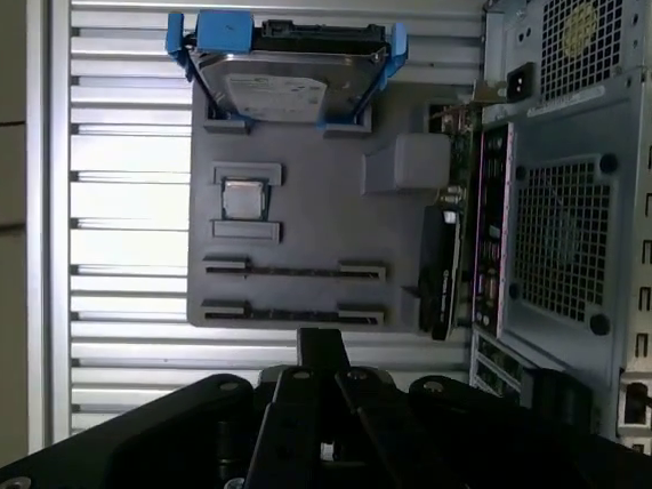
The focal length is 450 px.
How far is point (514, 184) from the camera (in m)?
0.315
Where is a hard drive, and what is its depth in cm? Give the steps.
Location: (278, 71)
Endpoints: (176, 61), (387, 78)
Apparent size = √((387 − 176)² + (78 − 61)²) = 212 px
True size ≈ 11.3 cm
Depth = focal length × true size ÷ apparent size = 450 × 11.3 ÷ 212 = 24.0 cm
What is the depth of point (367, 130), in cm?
33.0
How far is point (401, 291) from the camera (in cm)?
37.3
